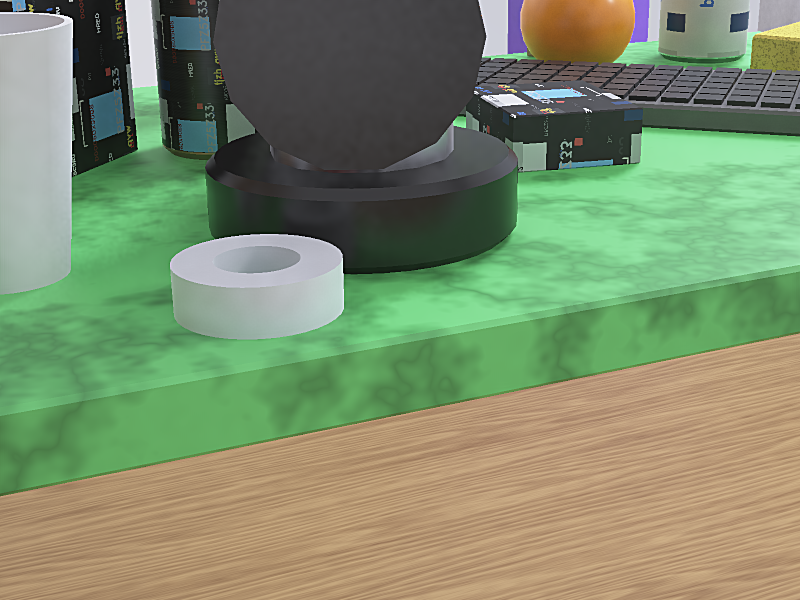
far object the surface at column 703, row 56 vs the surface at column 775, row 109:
surface at column 703, row 56
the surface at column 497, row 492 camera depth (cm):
210
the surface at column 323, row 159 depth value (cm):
50
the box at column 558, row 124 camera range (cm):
65
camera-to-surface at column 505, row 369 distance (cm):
46
